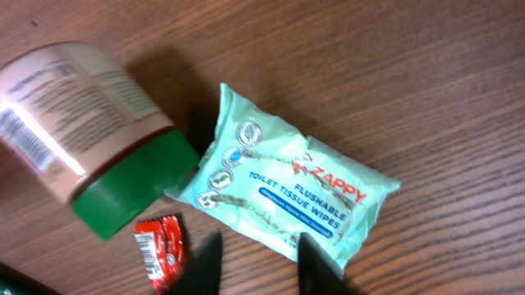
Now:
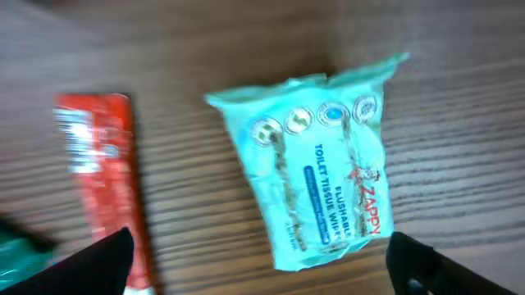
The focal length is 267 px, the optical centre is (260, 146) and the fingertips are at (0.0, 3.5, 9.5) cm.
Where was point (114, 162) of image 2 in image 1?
[173, 268]
